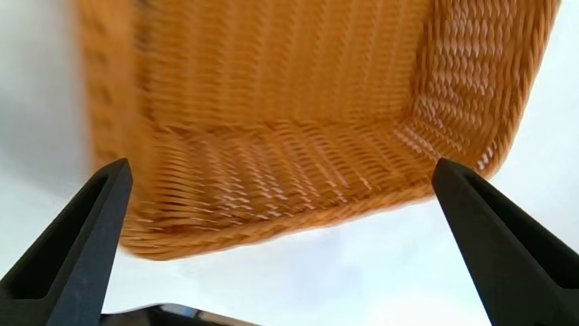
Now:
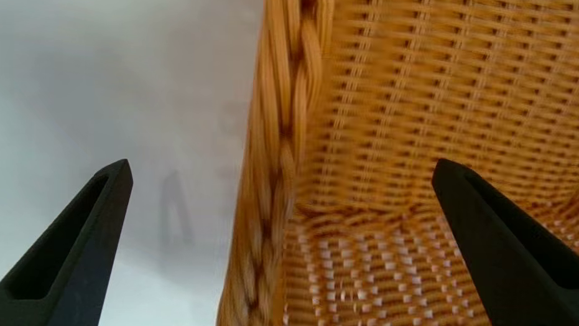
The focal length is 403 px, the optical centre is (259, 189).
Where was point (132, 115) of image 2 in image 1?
[31, 56]
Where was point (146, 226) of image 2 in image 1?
[58, 147]
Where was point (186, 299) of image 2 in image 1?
hidden
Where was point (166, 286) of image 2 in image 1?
hidden
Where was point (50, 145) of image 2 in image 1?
out of view
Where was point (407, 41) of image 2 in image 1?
out of view
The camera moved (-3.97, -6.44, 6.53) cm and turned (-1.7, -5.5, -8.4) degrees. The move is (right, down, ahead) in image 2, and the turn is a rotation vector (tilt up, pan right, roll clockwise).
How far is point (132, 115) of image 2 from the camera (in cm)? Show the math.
In image 1: (31, 56)
Lens distortion: small
With the camera's turn undone = (31, 56) rotated by (1.7, 5.5, 8.4) degrees = (99, 21)
Parallax in y = 21 − 115 = -94 px
Pixels from centre = 21 − 189 = -168 px
Depth = (focal length × move down − pixels from centre × move ahead) / parallax = (403 × (-6.44) − (-168) × 6.53) / (-94) = (-2595.32 − (-1097.04)) / (-94) = -1498.28 / (-94) = 15.9 cm
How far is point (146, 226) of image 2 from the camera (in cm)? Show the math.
In image 1: (58, 147)
Lens distortion: small
With the camera's turn undone = (58, 147) rotated by (1.7, 5.5, 8.4) degrees = (112, 112)
Parallax in y = 112 − 226 = -114 px
Pixels from centre = 112 − 189 = -77 px
Depth = (focal length × move down − pixels from centre × move ahead) / parallax = (403 × (-6.44) − (-77) × 6.53) / (-114) = (-2595.32 − (-502.81)) / (-114) = -2092.51 / (-114) = 18.4 cm
